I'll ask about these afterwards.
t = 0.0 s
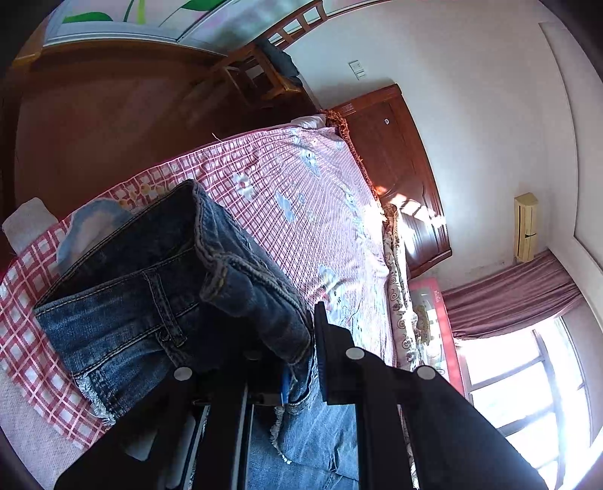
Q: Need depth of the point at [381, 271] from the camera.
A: Approx. 3.7 feet.
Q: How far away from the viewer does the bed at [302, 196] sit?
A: Approx. 1.5 feet.
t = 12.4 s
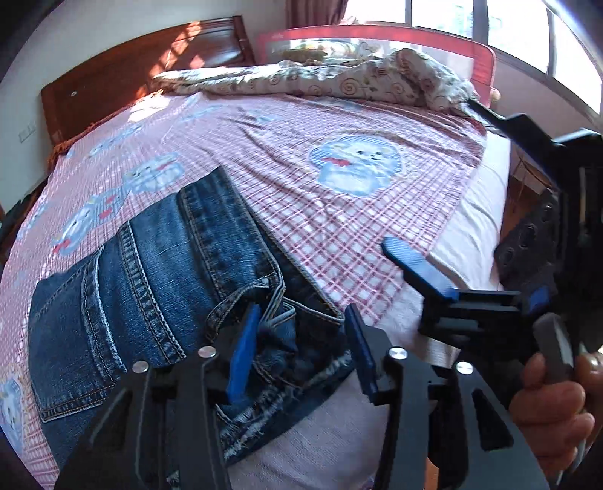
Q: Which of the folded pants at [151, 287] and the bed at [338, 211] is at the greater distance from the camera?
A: The bed.
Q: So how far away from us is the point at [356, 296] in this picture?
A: Approx. 0.6 feet.
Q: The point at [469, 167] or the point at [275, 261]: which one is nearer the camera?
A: The point at [275, 261].
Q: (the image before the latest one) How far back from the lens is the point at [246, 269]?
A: Approx. 0.3 feet.
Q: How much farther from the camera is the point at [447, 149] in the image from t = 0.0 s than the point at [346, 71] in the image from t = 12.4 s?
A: 3.5 feet.
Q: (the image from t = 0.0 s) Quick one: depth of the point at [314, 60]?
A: Approx. 4.5 feet.
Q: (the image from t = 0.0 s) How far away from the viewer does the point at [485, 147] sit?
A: Approx. 4.8 feet.
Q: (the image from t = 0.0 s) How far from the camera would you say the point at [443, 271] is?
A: Approx. 7.6 feet.
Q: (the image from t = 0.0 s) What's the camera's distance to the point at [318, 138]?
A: Approx. 2.8 feet.
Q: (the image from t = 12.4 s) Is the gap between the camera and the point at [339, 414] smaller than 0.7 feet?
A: Yep.
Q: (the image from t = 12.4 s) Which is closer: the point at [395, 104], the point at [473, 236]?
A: The point at [473, 236].
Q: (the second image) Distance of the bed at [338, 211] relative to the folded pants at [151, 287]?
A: Approx. 0.6 feet.
